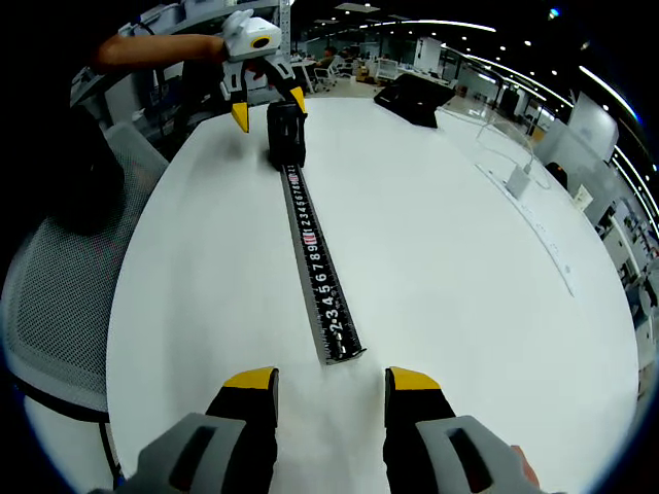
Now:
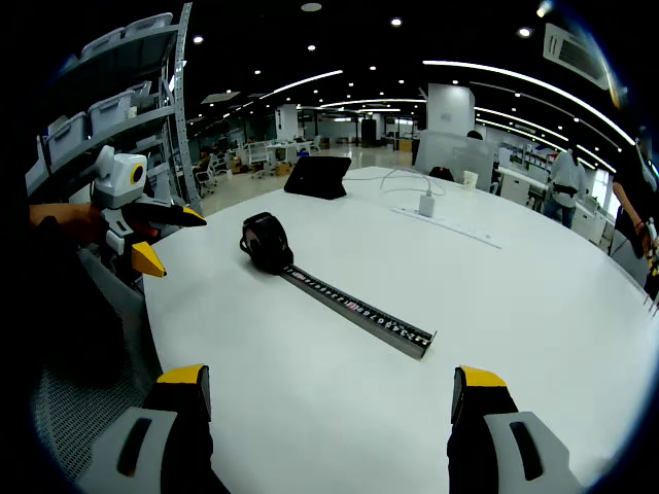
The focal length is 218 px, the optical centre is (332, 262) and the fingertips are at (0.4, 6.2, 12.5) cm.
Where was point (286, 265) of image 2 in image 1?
[293, 163]
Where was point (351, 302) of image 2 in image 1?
[313, 233]
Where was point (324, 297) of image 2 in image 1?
[293, 213]
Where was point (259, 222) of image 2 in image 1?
[283, 108]
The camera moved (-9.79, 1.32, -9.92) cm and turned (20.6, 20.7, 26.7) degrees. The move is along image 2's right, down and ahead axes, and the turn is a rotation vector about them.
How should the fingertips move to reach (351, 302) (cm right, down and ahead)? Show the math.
Same point in image 1: (313, 233)
Lens distortion: small
Corrected for the turn = (313, 233) rotated by (-20.6, -20.7, -26.7) degrees = (234, 345)
Parallax in x = 234 - 351 = -117 px
Pixels from centre = 234 - 332 = -98 px
Depth = (focal length · move right - pixels from centre · move ahead) / parallax = (218 · (-9.79) - (-98) · (-9.92)) / (-117) = (-2134.22 - 972.16) / (-117) = -3106.38 / (-117) = 26.6 cm
Right of the camera = (x - centre x) · depth / focal length = (351 - 332) · 26.6 / 218 = 2.3 cm
Down from the camera = (y - centre y) · depth / focal length = (302 - 262) · 26.6 / 218 = 4.9 cm
From the fingertips = (right, down, depth) - fingertips = (2.3, 4.9, 26.6) - (0.4, 6.2, 12.5) = (1.9, -1.3, 14.1) cm
Between the fingers? no
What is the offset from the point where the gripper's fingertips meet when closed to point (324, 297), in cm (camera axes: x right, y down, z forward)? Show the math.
Same point in image 1: (293, 213)
Lens distortion: small
Corrected for the turn = (293, 213) rotated by (-20.6, -20.7, -26.7) degrees = (202, 336)
Parallax in x = 202 - 324 = -122 px
Pixels from centre = 202 - 332 = -130 px
Depth = (focal length · move right - pixels from centre · move ahead) / parallax = (218 · (-9.79) - (-130) · (-9.92)) / (-122) = (-2134.22 - 1289.6) / (-122) = -3423.82 / (-122) = 28.1 cm
Right of the camera = (x - centre x) · depth / focal length = (324 - 332) · 28.1 / 218 = -1.0 cm
Down from the camera = (y - centre y) · depth / focal length = (297 - 262) · 28.1 / 218 = 4.5 cm
From the fingertips = (right, down, depth) - fingertips = (-1.0, 4.5, 28.1) - (0.4, 6.2, 12.5) = (-1.4, -1.7, 15.6) cm
Between the fingers? no
